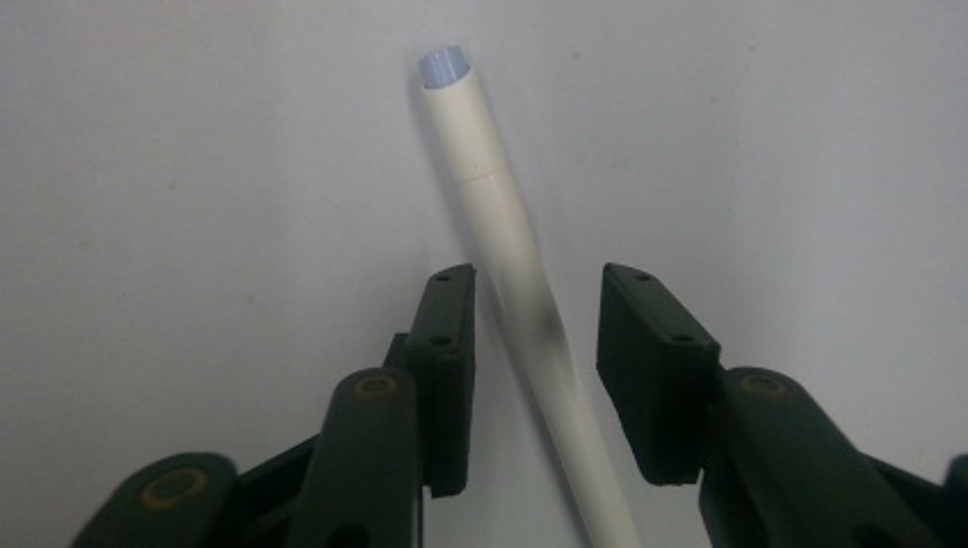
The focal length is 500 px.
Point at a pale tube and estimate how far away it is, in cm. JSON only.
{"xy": [496, 211], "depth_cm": 11.2}
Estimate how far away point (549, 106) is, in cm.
12.2
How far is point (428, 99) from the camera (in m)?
0.11
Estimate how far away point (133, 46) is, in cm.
10.4
